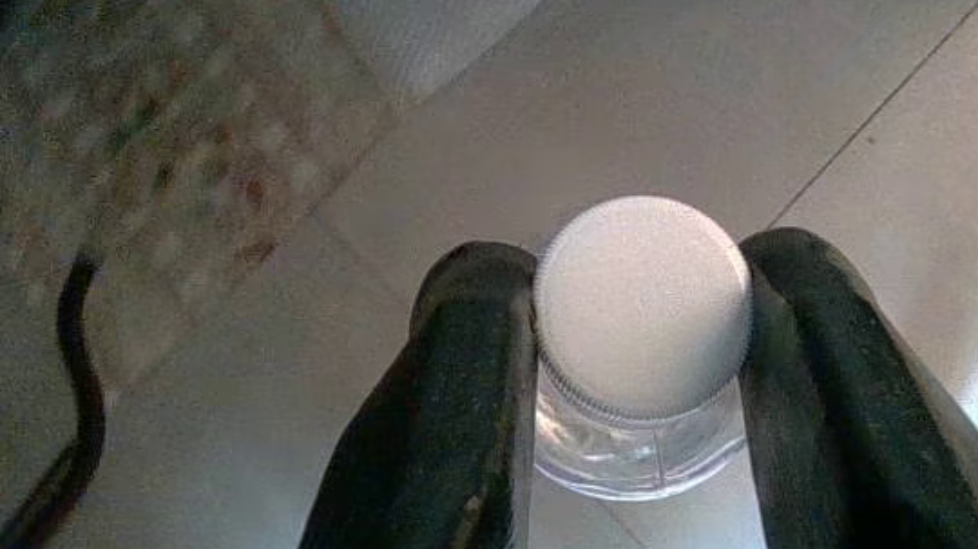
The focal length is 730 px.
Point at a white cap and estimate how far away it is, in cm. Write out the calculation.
Location: (642, 281)
Endpoints: (642, 196), (642, 417)
Size in the image = 417 - 196 = 221 px
True size ≈ 2.7 cm
Distance from the camera = focal length * true size / size in the image = 730 * 2.7 / 221 = 8.9 cm
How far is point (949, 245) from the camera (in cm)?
60.2
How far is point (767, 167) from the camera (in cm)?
63.4
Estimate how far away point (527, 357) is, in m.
0.077
